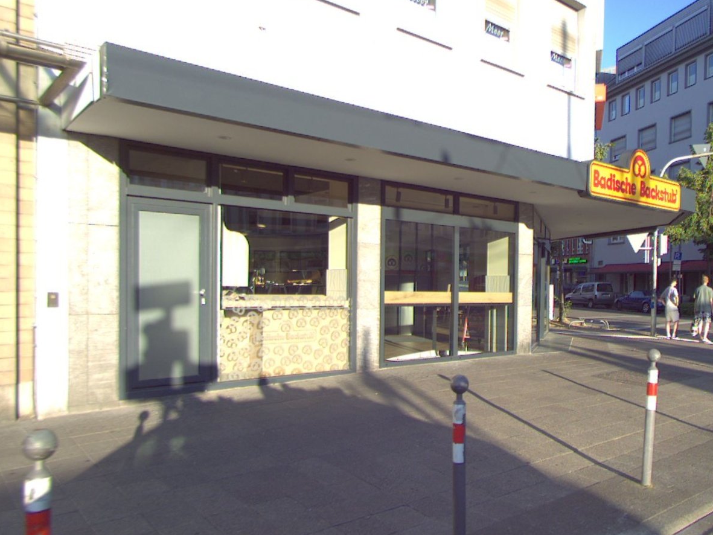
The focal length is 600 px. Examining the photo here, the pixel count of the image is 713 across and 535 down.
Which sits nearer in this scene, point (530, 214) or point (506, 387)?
point (506, 387)

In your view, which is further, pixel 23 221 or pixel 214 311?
pixel 214 311

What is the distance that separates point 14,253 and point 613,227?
45.0 feet

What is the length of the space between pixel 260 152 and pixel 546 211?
23.4 feet

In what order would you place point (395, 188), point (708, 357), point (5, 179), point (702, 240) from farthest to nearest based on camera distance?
point (702, 240)
point (708, 357)
point (395, 188)
point (5, 179)

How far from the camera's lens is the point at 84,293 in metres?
6.50

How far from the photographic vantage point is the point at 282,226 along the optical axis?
17.0 metres

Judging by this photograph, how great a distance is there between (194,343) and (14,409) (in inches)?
72.4

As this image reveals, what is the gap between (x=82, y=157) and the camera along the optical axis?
21.4ft

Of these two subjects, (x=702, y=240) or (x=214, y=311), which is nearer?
(x=214, y=311)

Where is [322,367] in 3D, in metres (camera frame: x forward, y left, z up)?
(8.24, 0.45, -1.32)

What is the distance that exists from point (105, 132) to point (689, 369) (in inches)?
353

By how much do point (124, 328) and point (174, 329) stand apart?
0.55 meters

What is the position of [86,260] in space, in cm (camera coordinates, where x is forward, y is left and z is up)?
(650, 276, 6)

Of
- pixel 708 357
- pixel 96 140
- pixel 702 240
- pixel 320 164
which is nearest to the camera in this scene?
pixel 96 140

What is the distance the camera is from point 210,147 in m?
7.15

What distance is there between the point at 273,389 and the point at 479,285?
5899 millimetres

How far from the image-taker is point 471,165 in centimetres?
748

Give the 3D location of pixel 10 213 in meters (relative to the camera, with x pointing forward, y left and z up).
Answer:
(6.19, 3.31, 0.49)

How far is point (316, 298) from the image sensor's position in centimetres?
818

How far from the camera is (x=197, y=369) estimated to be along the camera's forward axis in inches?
285

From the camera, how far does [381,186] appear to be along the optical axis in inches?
343

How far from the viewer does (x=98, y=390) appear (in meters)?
6.54
